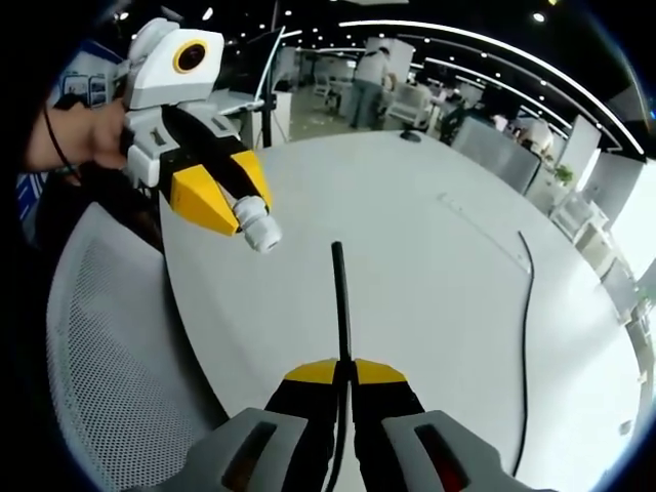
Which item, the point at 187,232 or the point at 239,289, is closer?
the point at 239,289

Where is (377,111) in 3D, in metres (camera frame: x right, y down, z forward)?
(0.678, -2.429, 3.039)

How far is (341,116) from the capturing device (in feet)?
11.851

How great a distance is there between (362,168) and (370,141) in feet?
0.848

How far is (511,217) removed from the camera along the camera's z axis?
0.524 metres

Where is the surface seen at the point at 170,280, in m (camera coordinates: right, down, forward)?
(-0.251, 0.038, 0.255)

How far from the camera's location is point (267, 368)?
204 millimetres

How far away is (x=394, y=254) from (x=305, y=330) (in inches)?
7.29

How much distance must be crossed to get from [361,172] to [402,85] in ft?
9.386

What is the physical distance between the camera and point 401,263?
0.331m

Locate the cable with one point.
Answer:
[341,297]

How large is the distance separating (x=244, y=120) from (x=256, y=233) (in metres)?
2.168

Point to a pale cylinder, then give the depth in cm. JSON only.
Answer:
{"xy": [256, 224], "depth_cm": 11.2}

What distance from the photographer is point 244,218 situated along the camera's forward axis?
0.111 meters

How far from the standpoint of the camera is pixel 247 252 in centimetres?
30.7

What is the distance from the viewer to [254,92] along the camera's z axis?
43.8 cm

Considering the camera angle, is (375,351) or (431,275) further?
(431,275)

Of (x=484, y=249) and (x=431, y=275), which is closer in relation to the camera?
(x=431, y=275)

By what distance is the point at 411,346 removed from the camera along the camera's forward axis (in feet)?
0.790
